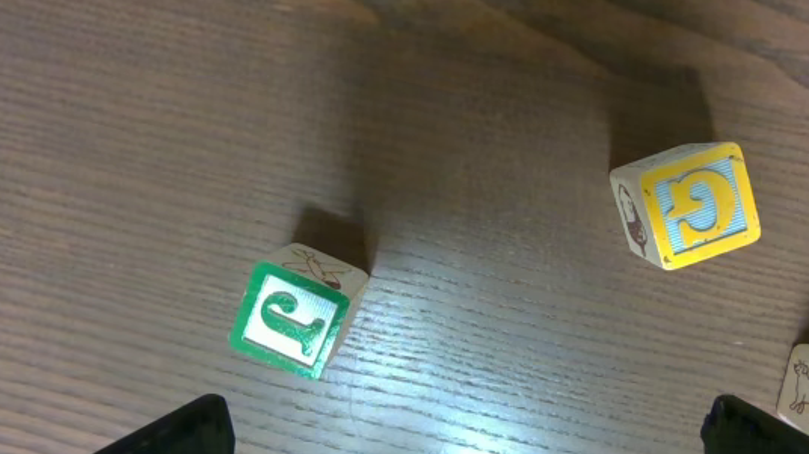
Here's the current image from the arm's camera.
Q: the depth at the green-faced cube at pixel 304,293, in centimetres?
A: 14.4 cm
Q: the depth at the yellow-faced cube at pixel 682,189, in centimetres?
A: 13.8 cm
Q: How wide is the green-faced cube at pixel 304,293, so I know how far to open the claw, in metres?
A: 0.031 m
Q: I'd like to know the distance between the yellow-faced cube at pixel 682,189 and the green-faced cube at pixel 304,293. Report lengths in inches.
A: 4.4 in
